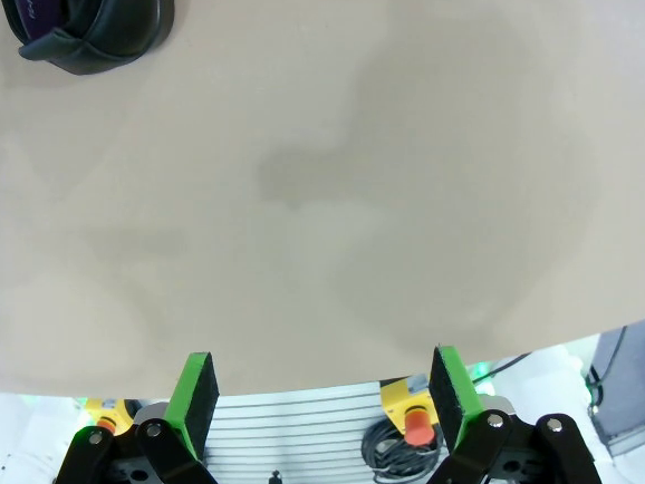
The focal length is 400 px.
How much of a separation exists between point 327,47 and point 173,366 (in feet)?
1.022

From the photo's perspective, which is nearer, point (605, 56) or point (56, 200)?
point (605, 56)

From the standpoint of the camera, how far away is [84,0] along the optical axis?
132 mm

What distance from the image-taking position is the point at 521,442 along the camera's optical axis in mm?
88

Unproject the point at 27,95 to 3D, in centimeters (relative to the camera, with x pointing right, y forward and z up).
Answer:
(-22.0, 23.1, 11.0)

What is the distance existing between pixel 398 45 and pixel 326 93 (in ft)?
0.177

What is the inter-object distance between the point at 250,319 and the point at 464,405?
249 millimetres

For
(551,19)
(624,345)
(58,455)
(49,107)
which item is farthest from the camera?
(624,345)

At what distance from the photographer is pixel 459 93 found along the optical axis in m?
0.235

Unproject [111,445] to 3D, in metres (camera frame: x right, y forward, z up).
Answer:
(-0.053, 0.083, -0.051)

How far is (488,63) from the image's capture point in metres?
0.224

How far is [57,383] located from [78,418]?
0.276m

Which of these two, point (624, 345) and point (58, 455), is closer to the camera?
point (58, 455)

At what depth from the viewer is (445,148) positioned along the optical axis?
0.254 m

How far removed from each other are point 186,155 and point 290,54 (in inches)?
3.80

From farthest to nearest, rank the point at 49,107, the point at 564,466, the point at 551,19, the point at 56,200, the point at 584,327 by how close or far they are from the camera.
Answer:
the point at 584,327 > the point at 56,200 > the point at 49,107 > the point at 551,19 > the point at 564,466

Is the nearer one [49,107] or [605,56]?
[605,56]

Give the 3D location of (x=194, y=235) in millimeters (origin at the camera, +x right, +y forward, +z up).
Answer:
(-94, 290, 5)

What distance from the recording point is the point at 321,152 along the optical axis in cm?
25.7

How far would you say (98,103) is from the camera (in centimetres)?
23.8

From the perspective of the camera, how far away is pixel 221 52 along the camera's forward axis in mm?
225

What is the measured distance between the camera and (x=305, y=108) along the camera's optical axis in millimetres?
243

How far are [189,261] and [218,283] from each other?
2.9cm
